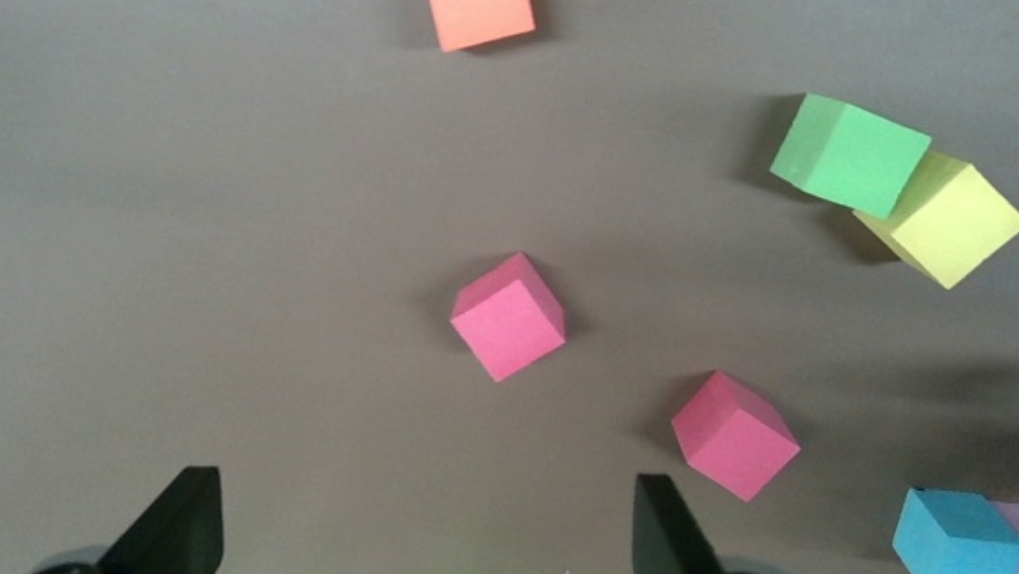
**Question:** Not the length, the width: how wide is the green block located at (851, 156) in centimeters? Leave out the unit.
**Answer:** 8.0

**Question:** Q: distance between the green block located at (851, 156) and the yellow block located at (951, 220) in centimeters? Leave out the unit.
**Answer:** 8.0

